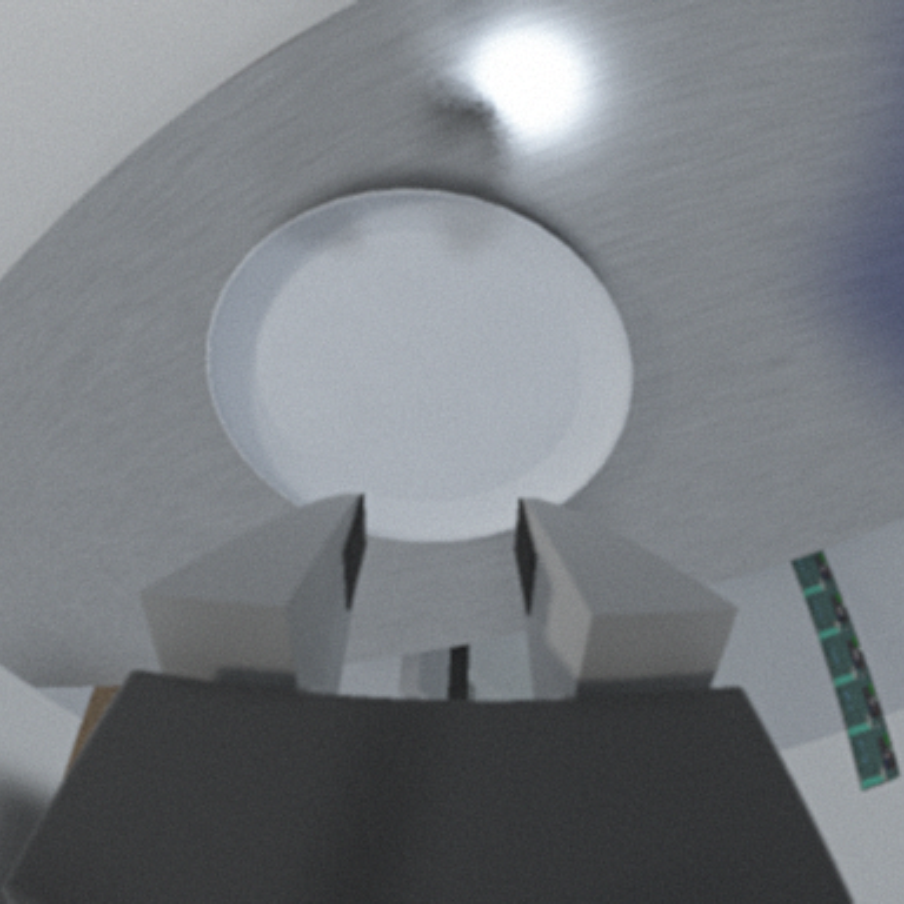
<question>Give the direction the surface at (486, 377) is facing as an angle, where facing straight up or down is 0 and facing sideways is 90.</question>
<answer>0°.</answer>
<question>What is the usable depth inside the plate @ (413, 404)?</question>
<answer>0.017 m.</answer>
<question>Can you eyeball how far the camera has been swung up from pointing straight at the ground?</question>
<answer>42°.</answer>
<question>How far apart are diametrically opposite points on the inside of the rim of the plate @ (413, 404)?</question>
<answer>0.261 m.</answer>
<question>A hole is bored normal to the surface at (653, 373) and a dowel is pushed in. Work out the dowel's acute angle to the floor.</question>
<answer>90°.</answer>
